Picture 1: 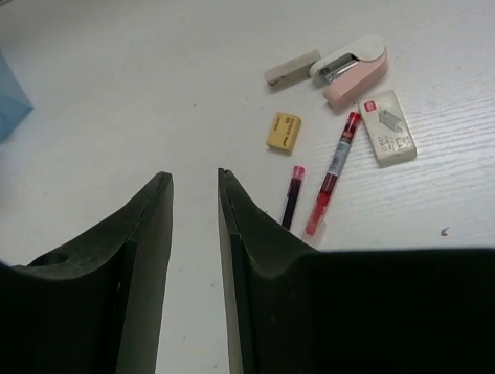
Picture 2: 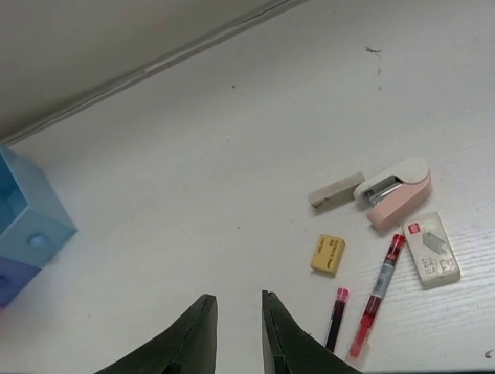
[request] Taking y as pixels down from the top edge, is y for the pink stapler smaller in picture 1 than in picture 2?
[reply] yes
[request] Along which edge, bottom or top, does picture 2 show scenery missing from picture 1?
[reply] top
